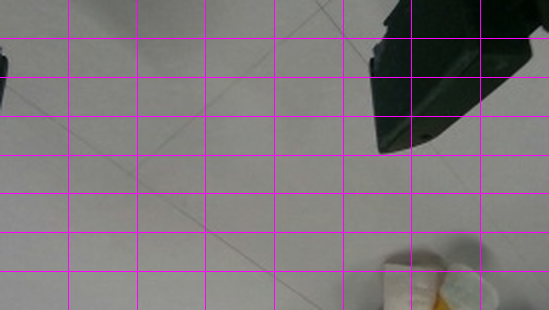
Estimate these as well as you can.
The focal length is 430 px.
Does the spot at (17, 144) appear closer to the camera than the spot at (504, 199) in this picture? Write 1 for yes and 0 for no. 1
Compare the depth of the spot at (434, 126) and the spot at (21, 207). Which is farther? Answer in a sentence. Of the spot at (434, 126) and the spot at (21, 207), the one sitting further away is the spot at (21, 207).
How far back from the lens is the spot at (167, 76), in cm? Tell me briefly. From the lens, the spot at (167, 76) is about 14.4cm away.
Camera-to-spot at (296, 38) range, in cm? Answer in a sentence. The image puts the spot at (296, 38) at a depth of 14.3cm.
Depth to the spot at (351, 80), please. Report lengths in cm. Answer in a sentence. In this image, the depth of the spot at (351, 80) is roughly 15.4cm.
